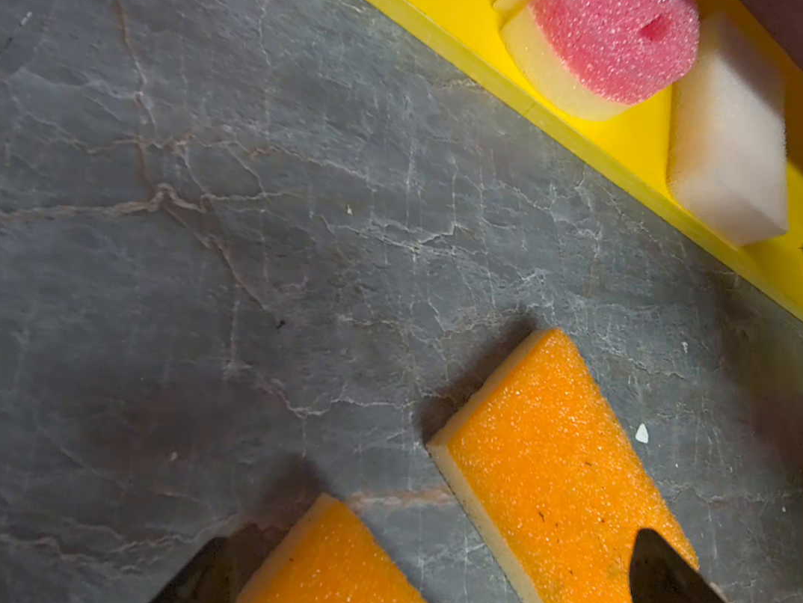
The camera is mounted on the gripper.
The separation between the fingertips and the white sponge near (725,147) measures 25 cm.
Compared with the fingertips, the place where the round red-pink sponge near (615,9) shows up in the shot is higher.
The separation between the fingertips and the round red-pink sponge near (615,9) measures 21 cm.
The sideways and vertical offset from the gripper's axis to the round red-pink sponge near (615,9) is 8 cm right and 9 cm up.
